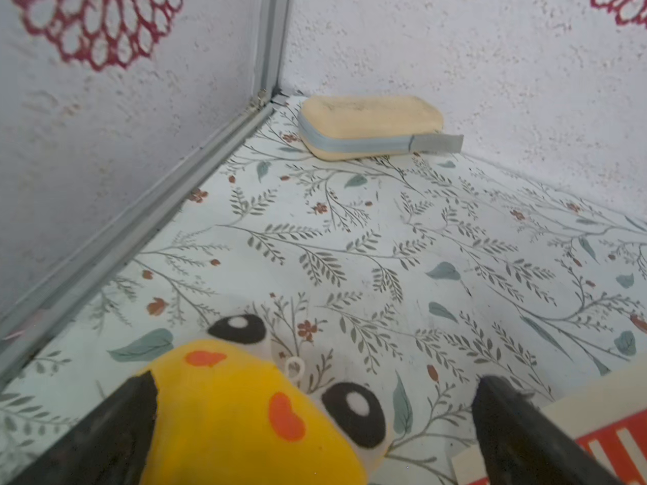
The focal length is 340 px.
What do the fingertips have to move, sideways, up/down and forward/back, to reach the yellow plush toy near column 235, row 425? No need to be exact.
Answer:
Left 24 mm, down 20 mm, forward 6 mm
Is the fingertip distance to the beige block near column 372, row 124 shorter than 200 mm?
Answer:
No
